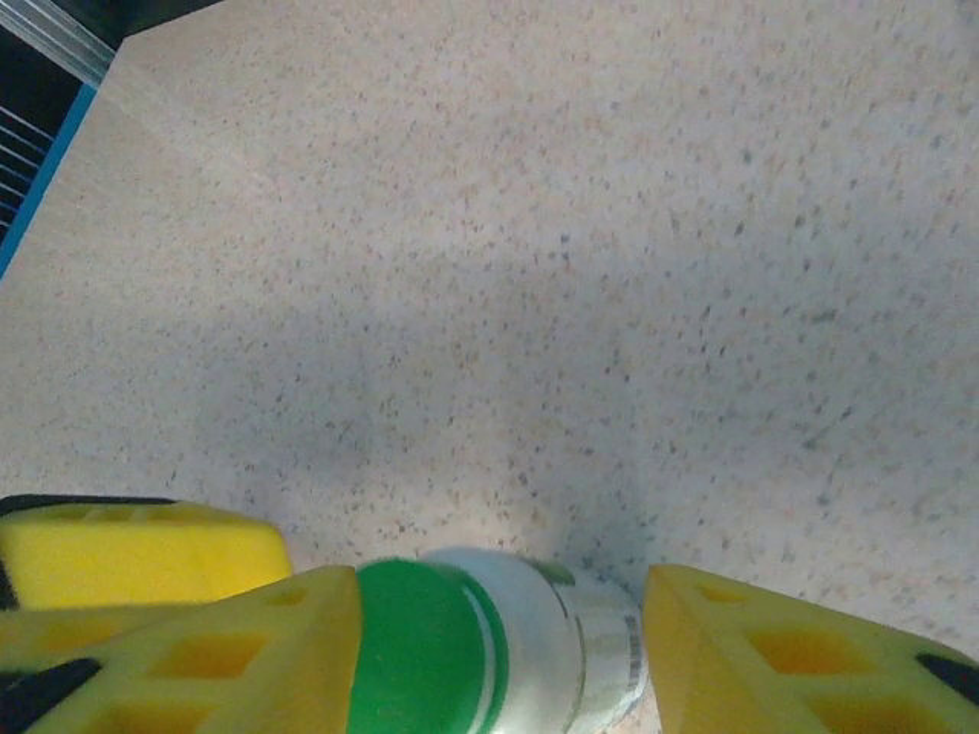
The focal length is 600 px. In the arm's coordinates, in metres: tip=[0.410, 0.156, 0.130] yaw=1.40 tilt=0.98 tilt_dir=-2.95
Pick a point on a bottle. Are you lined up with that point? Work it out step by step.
Bottle: at (484, 641)
Going straight down, the gripper lands at: (677, 622)
Gap right in the picture ≈ -0.014 m
Gap up in the picture ≈ -0.006 m
Picture right, in the arm's axes = (cos(yaw), sin(yaw)) = (cos(1.40), sin(1.40)) = (0.170, 0.985)
Picture up, in the arm's axes = (-sin(yaw), cos(yaw)) = (-0.985, 0.170)
Move = gap right × picture right + gap up × picture up = -0.014 × (0.170, 0.985) + (-0.006) × (-0.985, 0.170) = (0.004, -0.015) m
Goal = tip + move = (0.410, 0.156) + (0.004, -0.015) = (0.414, 0.141) m
Distance to move = √(0.004² + (-0.015)²) = 0.016 m
Lined up (within 0.02 m)? 0.016 < 0.02, so yes
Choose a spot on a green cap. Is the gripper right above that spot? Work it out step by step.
Green cap: at (419, 681)
Going straight down, the gripper lands at: (677, 622)
Gap right in the picture ≈ -0.020 m
Gap up in the picture ≈ -0.013 m
Picture right, in the arm's axes = (cos(yaw), sin(yaw)) = (cos(1.40), sin(1.40)) = (0.170, 0.985)
Picture up, in the arm's axes = (-sin(yaw), cos(yaw)) = (-0.985, 0.170)
Move = gap right × picture right + gap up × picture up = -0.020 × (0.170, 0.985) + (-0.013) × (-0.985, 0.170) = (0.009, -0.022) m
Goal = tip + move = (0.410, 0.156) + (0.009, -0.022) = (0.419, 0.134) m
Distance to move = √(0.009² + (-0.022)²) = 0.024 m
Lined up (within 0.02 m)? 0.024 ≥ 0.02, so no
